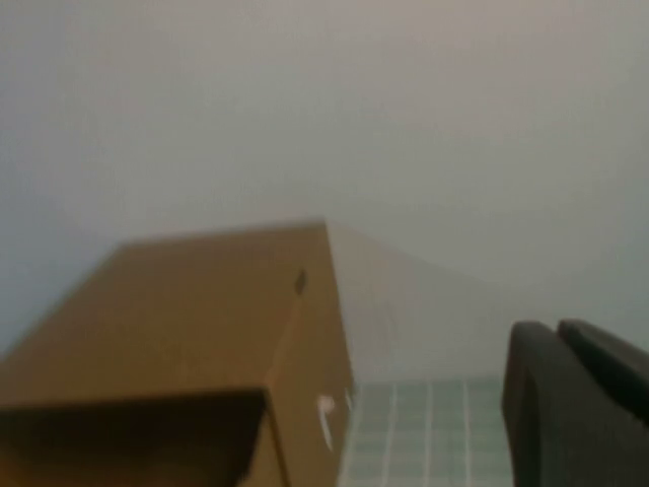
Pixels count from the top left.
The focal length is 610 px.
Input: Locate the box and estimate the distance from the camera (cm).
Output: column 183, row 316, 62.1 centimeters
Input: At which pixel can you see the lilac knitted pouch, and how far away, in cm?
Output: I can't spot any lilac knitted pouch.
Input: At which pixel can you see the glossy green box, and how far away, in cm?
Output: I can't spot any glossy green box.
